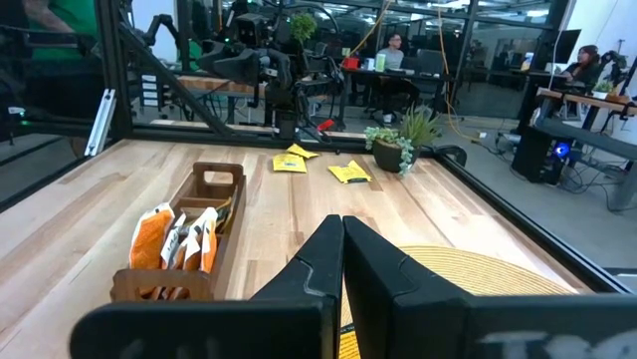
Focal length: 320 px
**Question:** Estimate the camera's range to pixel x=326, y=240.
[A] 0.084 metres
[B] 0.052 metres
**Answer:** [A]

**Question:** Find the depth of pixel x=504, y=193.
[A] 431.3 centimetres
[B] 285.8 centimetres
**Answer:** [B]

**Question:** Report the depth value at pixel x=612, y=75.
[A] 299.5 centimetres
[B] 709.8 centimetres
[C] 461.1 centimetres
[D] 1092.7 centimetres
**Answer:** [A]

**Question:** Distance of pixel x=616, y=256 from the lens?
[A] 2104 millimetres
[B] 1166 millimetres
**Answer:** [A]

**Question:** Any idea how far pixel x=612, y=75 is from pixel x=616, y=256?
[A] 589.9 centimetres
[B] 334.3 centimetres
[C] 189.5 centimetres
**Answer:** [C]

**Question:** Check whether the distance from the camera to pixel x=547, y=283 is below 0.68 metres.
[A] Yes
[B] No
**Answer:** [A]

